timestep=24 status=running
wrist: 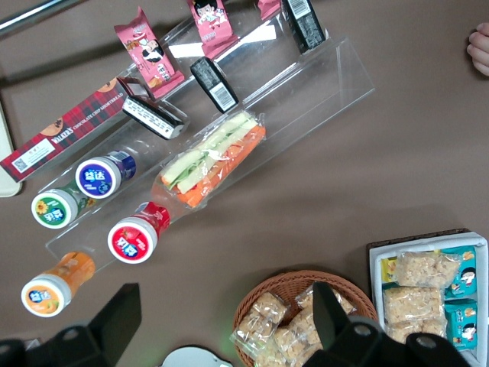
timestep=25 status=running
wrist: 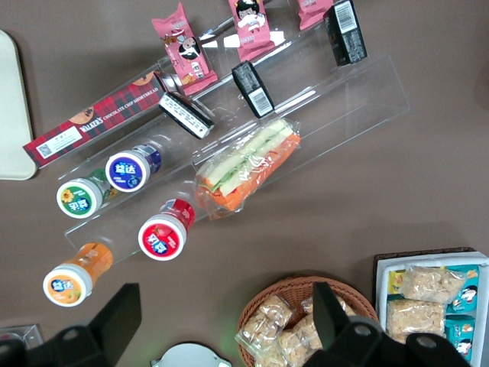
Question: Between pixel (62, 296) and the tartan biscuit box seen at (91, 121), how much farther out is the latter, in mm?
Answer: 58

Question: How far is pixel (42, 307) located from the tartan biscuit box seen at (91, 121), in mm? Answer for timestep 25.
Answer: 493

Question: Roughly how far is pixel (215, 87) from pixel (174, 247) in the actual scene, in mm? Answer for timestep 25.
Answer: 292

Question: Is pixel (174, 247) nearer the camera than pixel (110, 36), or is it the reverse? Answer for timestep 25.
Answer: pixel (174, 247)

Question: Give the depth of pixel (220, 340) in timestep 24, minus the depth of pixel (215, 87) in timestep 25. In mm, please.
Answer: 160

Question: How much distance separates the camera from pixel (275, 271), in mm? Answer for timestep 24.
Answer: 617

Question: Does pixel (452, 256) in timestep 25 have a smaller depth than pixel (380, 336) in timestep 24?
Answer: no

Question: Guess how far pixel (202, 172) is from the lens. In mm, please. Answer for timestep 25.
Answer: 335

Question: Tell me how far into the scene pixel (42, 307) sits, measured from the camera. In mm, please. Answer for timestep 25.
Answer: 658

